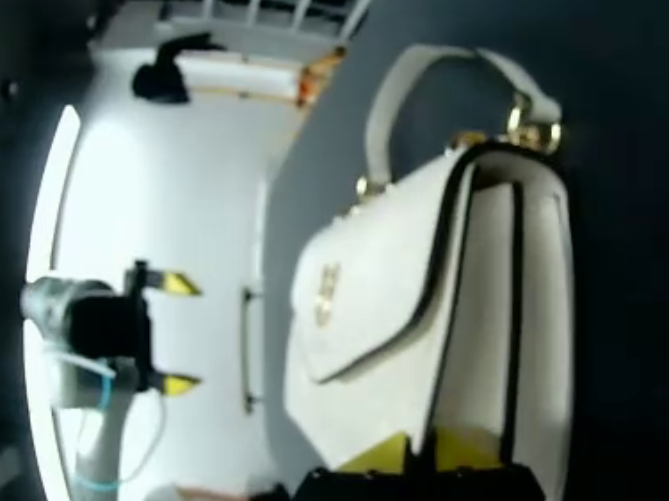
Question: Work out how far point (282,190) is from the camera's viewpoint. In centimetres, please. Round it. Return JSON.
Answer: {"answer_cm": 82}

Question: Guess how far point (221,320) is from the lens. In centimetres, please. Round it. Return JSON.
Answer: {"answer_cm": 260}

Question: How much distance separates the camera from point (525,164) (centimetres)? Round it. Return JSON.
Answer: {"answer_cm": 12}

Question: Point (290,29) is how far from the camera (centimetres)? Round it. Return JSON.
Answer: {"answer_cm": 311}

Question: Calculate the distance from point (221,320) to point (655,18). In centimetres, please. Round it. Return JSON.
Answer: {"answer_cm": 274}

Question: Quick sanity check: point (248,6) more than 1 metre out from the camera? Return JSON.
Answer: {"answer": true}

